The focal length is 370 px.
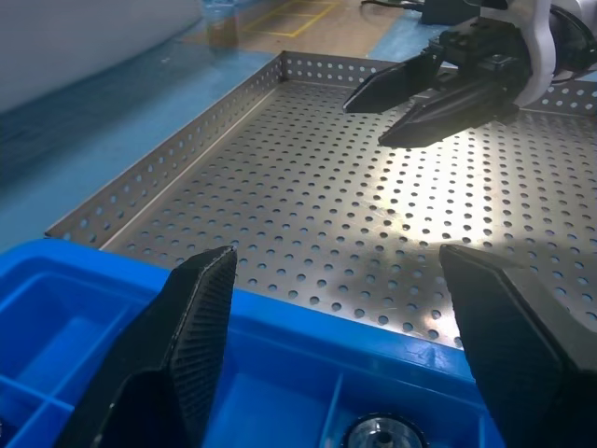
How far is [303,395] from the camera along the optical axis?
17.9 cm

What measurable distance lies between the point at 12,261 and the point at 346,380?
0.175m

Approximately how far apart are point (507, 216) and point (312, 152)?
0.630 ft

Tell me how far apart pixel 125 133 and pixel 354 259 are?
0.323m

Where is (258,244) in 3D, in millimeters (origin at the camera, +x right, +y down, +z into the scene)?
(-31, 14, 285)

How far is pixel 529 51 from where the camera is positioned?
0.218 meters

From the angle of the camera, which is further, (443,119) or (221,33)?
(221,33)

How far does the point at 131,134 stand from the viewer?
425mm

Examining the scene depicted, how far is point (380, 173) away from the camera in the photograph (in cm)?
34.9

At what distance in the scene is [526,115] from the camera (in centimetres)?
43.6

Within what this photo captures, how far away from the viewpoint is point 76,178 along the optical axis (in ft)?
1.184

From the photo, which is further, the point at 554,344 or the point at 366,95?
the point at 366,95

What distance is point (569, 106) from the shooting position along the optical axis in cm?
42.9

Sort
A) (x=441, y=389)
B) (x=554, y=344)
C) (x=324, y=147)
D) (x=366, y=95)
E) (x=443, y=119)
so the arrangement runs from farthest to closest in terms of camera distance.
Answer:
(x=324, y=147) > (x=366, y=95) > (x=443, y=119) > (x=441, y=389) > (x=554, y=344)

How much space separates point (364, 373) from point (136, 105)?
47.2cm

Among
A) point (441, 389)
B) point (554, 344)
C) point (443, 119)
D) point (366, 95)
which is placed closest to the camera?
point (554, 344)

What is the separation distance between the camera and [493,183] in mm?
332

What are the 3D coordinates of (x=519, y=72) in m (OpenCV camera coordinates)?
(0.134, -0.095, 0.219)

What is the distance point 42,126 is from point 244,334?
443 millimetres

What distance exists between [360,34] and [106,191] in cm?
58.8

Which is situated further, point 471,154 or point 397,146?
point 471,154

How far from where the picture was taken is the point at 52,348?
0.640 ft

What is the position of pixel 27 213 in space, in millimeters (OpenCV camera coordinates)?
(-244, -12, 323)
